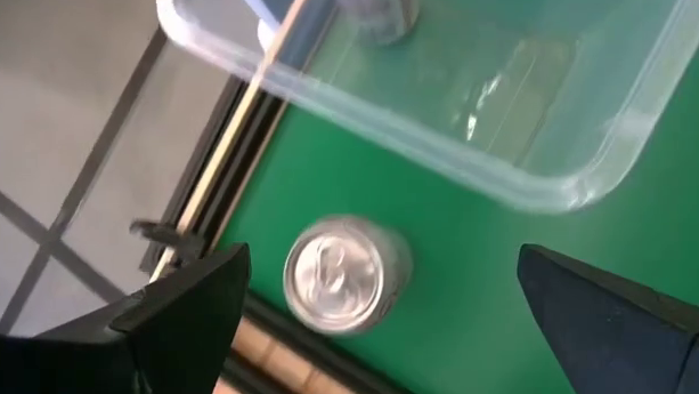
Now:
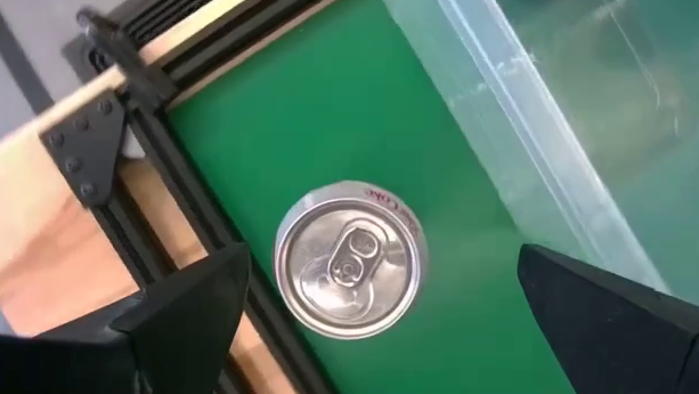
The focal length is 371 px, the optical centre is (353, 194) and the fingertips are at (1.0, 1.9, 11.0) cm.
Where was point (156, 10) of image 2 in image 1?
[180, 199]
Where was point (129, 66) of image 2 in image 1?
[173, 242]
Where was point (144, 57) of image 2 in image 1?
[179, 231]
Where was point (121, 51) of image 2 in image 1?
[166, 236]
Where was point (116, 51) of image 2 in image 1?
[163, 238]
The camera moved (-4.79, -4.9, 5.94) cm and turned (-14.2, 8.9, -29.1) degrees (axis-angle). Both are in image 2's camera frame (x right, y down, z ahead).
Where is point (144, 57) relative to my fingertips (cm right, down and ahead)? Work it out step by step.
In image 1: (179, 231)
Lens distortion: small
Corrected for the turn = (179, 231) rotated by (14.2, -8.9, 29.1) degrees = (126, 24)
Disparity in y = 24 - 57 = -33 px
Pixels from centre = 24 - 194 = -170 px
Depth = (focal length * move down - pixels from centre * move ahead) / disparity = (371 * (-4.9) - (-170) * 5.94) / (-33) = (-1817.9 - (-1009.8)) / (-33) = -808.1 / (-33) = 24.5 cm
Right of the camera ~ -14.0 cm
Down from the camera ~ -9.1 cm
From the fingertips = (right, down, depth) - fingertips = (-14.0, -9.1, 24.5) - (1.0, 1.9, 11.0) = (-15.0, -11.0, 13.5) cm
Is that point where the fingertips would close? no
